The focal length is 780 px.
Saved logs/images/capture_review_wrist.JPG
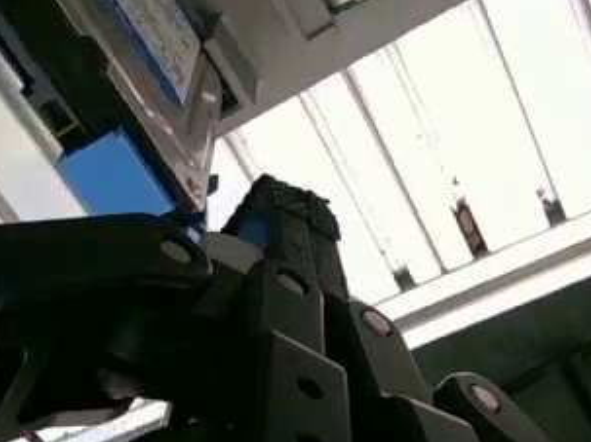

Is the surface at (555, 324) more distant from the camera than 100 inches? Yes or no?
No.

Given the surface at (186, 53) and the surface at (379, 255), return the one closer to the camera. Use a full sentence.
Between the surface at (379, 255) and the surface at (186, 53), the nearer to the camera turns out to be the surface at (186, 53).

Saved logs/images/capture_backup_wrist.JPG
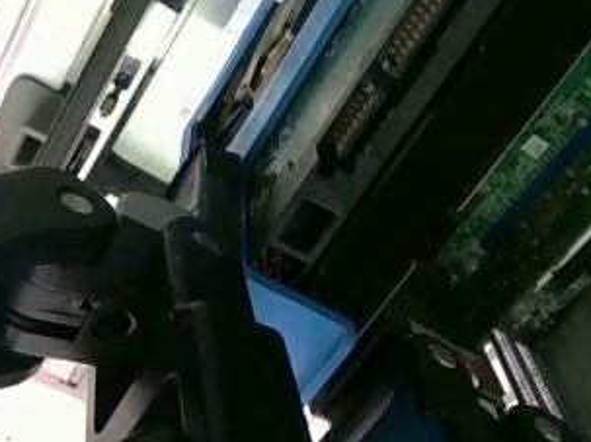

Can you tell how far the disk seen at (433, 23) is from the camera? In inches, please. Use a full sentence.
Measured from the camera, the disk seen at (433, 23) is 4.9 inches away.

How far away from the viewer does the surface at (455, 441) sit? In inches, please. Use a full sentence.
In camera coordinates, the surface at (455, 441) has a depth of 4.0 inches.

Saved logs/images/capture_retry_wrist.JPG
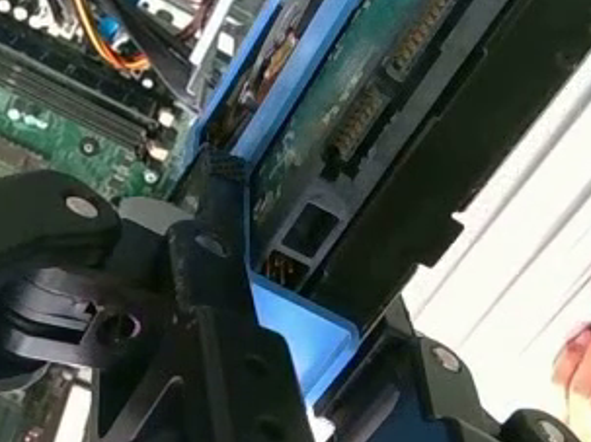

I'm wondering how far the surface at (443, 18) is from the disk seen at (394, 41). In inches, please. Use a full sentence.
Measured in 3D, the distance from the disk seen at (394, 41) to the surface at (443, 18) is 0.3 inches.

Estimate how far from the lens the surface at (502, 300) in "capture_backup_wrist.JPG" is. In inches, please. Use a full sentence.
The surface at (502, 300) in "capture_backup_wrist.JPG" lies at roughly 18.6 inches from the camera.

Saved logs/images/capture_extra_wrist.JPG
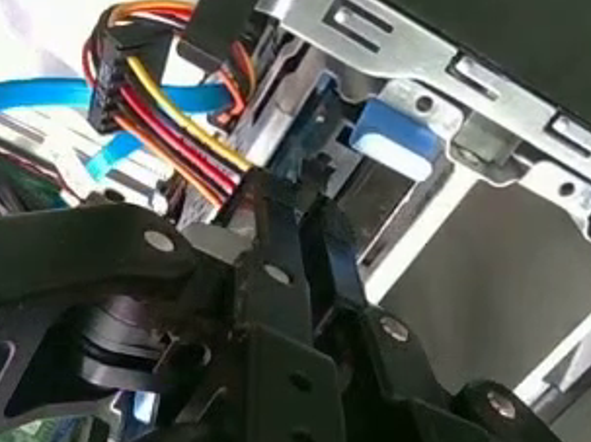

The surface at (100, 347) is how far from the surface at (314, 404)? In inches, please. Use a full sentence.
The Euclidean distance from the surface at (314, 404) to the surface at (100, 347) measures 1.4 inches.

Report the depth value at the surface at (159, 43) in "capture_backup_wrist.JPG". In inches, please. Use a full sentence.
Relative to the camera, the surface at (159, 43) in "capture_backup_wrist.JPG" sits at a depth of 11.8 inches.

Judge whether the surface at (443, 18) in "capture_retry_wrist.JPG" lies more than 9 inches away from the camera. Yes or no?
No.

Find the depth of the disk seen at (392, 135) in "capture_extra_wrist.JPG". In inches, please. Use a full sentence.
Seen from the camera, the disk seen at (392, 135) in "capture_extra_wrist.JPG" lies at a depth of 6.0 inches.

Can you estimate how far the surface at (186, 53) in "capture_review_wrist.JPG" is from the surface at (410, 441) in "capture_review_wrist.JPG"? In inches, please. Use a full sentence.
The distance of the surface at (410, 441) in "capture_review_wrist.JPG" from the surface at (186, 53) in "capture_review_wrist.JPG" is about 8.1 inches.

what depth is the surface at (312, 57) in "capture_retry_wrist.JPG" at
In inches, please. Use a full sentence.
In camera coordinates, the surface at (312, 57) in "capture_retry_wrist.JPG" has a depth of 6.1 inches.

